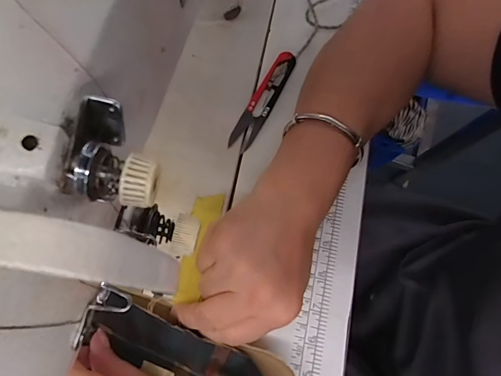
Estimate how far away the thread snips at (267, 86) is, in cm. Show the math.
Endpoints: (286, 51), (230, 148)
Actual size ≈ 10.3 cm
Apparent size = √((286 - 230)² + (148 - 51)²) = 112 px
Focal length ≈ 380 px
Depth = focal length × actual size / apparent size = 380 × 10.3 / 112 = 34.9 cm
